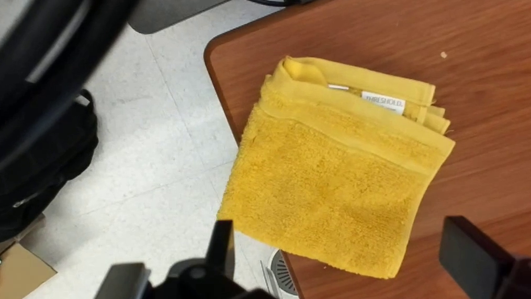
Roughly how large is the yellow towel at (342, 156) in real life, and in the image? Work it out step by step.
Actual span ≈ 18.2 cm
Endpoints: (310, 258), (370, 71)
Span in pixels = √((370 - 310)² + (258 - 71)²) = 196 px
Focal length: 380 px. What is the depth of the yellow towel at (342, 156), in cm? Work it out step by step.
Depth = focal length · actual span / span in pixels = 380 · 18.2 / 196 = 35.3 cm
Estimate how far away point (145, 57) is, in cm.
112.5
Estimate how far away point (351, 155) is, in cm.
34.3
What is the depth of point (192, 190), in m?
1.29
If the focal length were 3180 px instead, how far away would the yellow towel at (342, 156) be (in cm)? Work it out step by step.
Depth = focal length · actual span / span in pixels = 3180 · 18.2 / 196 = 295.3 cm
